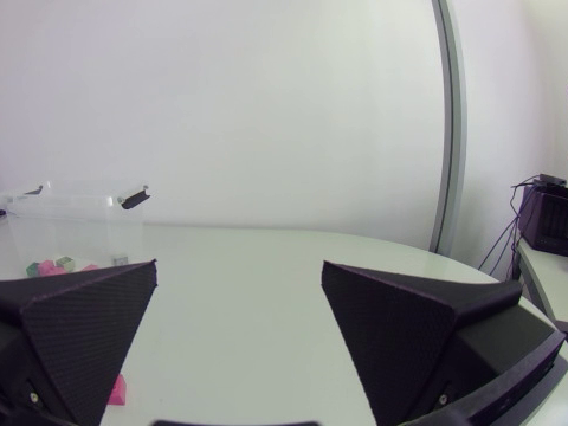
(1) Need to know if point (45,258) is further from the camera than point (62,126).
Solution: nope
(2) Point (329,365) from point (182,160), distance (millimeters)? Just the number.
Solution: 664
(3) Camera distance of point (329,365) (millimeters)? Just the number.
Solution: 292
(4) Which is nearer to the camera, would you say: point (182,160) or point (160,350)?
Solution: point (160,350)
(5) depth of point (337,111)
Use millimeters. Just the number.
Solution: 767
